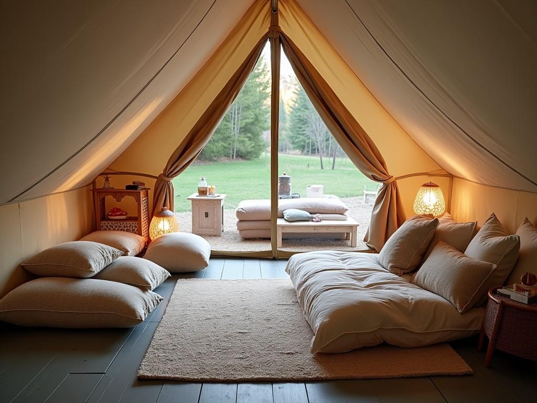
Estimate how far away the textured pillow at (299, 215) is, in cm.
525.4
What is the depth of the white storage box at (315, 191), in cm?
653.9
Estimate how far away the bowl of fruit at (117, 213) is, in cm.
471.5
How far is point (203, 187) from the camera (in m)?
5.703
